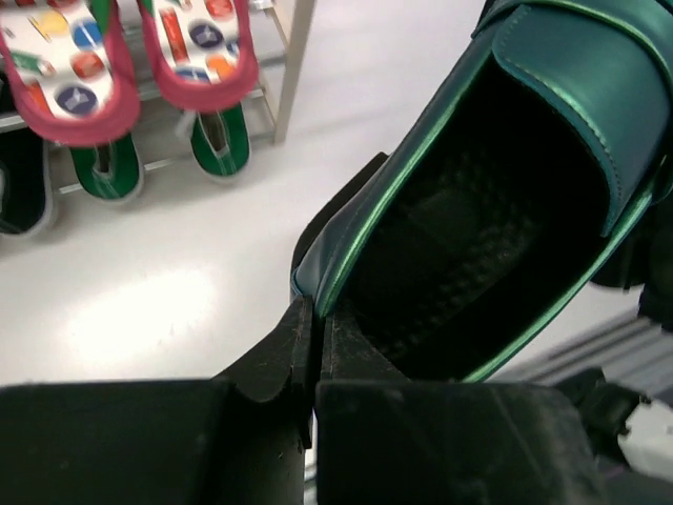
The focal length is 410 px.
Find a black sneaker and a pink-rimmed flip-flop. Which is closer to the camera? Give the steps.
Black sneaker: at (26, 199), depth ≈ 41.9 cm
Pink-rimmed flip-flop: at (200, 47), depth ≈ 32.2 cm
Comparison: 32.2 < 41.9
Closer: pink-rimmed flip-flop
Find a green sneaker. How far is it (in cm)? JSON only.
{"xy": [110, 170], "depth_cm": 41.7}
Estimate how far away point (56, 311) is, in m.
0.48
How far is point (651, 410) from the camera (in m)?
0.45
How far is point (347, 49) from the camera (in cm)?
60.9
